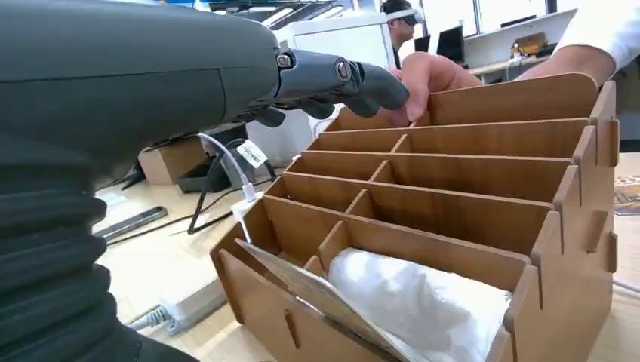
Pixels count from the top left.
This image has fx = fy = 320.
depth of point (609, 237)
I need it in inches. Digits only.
6.3
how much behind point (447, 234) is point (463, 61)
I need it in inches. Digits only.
90.2
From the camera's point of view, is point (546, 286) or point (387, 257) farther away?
point (387, 257)
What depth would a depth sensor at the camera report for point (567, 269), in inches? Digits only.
4.9
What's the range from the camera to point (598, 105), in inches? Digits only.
5.5
